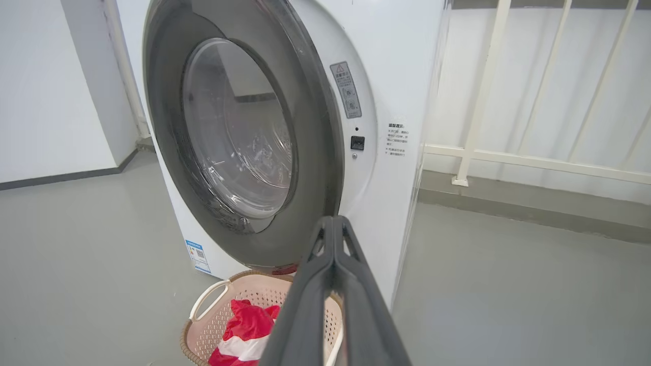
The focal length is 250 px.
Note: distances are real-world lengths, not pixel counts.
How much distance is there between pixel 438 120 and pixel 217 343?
1.05 m

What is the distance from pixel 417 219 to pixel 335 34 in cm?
77.4

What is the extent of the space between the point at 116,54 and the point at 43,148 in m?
0.61

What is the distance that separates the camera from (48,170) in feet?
3.98

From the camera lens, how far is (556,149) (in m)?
0.94

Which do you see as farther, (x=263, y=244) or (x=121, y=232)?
(x=121, y=232)

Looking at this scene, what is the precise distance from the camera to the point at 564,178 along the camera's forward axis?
1002 mm

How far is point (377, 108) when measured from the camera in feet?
1.11

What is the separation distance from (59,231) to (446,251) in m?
1.44

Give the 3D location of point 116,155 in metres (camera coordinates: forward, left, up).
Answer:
(1.310, 1.106, 0.141)

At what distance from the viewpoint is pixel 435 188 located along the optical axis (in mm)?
1025

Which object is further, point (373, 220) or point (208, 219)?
point (208, 219)

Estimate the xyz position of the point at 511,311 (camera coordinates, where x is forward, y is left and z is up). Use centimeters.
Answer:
(59.3, -46.7, -31.9)

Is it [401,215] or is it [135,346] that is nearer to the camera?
[401,215]

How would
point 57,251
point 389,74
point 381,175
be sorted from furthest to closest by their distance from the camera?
point 57,251, point 381,175, point 389,74

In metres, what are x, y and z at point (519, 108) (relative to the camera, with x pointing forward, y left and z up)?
(0.934, -0.758, 0.286)

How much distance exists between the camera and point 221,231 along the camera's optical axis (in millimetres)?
523

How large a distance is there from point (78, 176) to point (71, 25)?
2.458 ft

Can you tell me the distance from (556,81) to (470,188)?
0.49 m

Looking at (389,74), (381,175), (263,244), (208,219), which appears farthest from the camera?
(208,219)

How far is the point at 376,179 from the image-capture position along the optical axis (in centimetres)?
38.0

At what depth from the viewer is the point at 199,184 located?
0.52m

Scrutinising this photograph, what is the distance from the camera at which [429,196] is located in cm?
103.0
